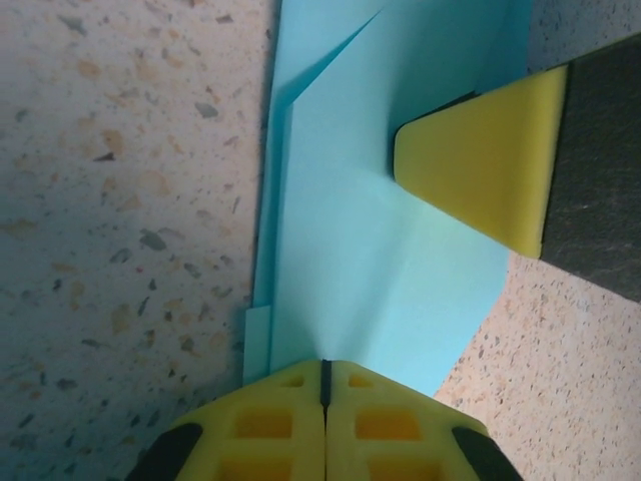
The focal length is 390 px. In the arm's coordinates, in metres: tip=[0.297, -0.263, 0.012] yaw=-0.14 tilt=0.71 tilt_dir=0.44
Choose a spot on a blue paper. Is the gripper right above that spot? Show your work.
Blue paper: pixel (373, 280)
Where the gripper would land: (317, 377)
Gap right in the image: about 0.017 m
Gap up in the image: about 0.023 m
Image right, in the arm's axes = (cos(yaw), sin(yaw)) = (cos(-0.14), sin(-0.14)) = (0.990, -0.140)
Image up, in the arm's axes = (-sin(yaw), cos(yaw)) = (0.140, 0.990)
Move = gap right * image right + gap up * image up = 0.017 * (0.990, -0.140) + 0.023 * (0.140, 0.990) = (0.020, 0.020) m
Goal = tip + move = (0.297, -0.263) + (0.020, 0.020) = (0.317, -0.243) m
Distance to move = sqrt(0.020^2 + 0.020^2) = 0.028 m
Lined up (within 0.02 m)? 0.028 >= 0.02, so no
